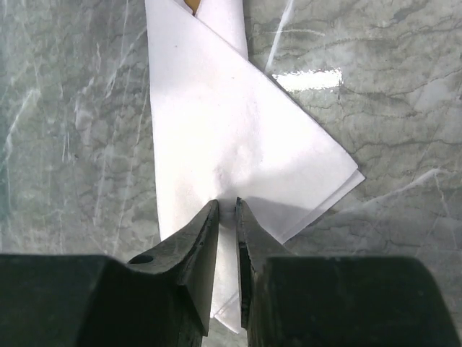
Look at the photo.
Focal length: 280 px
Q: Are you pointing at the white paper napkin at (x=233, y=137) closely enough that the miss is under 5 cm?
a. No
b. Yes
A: b
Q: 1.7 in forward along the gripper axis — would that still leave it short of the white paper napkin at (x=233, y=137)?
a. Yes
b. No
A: b
